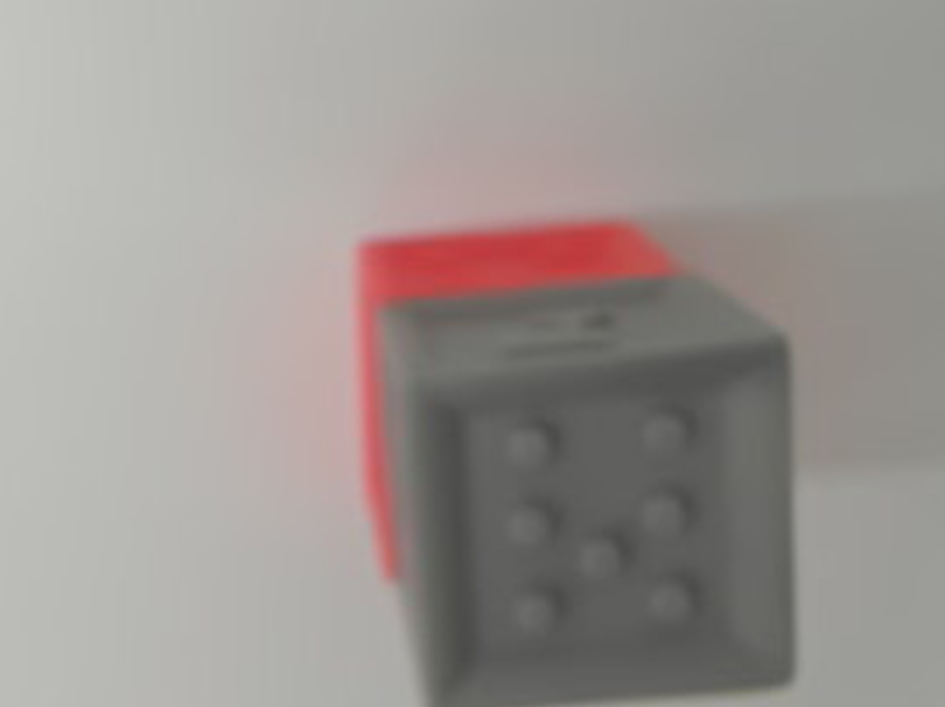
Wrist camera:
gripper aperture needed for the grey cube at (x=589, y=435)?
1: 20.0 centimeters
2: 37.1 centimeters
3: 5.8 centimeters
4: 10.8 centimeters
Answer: 3: 5.8 centimeters
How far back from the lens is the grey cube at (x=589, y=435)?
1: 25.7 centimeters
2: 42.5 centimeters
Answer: 1: 25.7 centimeters
